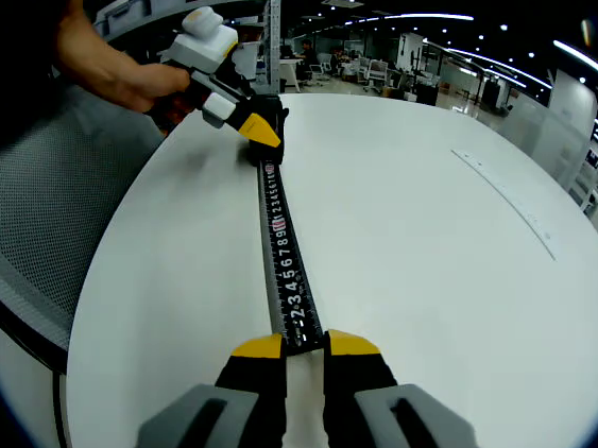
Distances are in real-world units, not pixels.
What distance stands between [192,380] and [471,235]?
292mm

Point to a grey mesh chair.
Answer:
[29, 253]

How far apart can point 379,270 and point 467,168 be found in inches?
12.46

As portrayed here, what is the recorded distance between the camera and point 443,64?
12.272 ft

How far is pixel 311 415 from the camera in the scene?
95mm

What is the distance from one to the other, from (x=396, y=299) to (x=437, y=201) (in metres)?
0.157

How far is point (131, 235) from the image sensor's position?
0.196 metres

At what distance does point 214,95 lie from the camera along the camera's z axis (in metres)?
0.202

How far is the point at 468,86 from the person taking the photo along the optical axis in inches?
143.80

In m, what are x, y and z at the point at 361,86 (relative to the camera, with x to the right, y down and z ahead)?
(1.443, -3.264, 4.446)

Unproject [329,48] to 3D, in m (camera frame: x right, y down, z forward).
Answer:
(0.752, -4.657, 4.563)

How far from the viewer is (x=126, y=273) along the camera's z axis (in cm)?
16.2

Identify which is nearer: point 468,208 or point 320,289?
point 320,289

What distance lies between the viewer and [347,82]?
184.29 inches

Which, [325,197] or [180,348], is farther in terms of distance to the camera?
[325,197]

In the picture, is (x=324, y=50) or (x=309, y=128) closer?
(x=309, y=128)

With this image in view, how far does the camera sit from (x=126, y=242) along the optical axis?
188 mm

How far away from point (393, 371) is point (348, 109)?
551 millimetres
